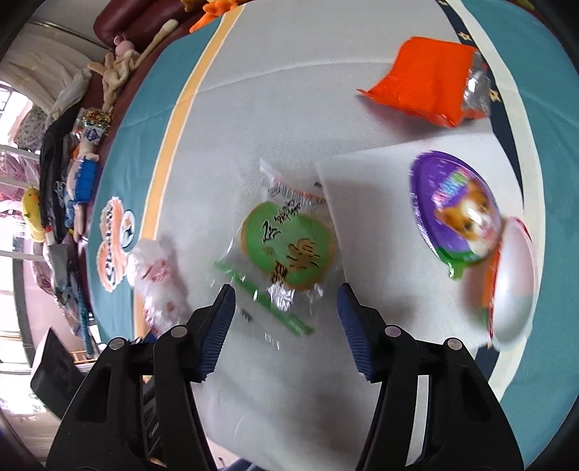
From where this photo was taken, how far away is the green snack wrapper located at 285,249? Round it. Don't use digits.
Eleven centimetres
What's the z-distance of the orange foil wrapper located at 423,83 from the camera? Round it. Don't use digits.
Eight centimetres
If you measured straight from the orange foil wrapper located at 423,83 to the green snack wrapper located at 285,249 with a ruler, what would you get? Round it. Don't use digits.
Twelve centimetres
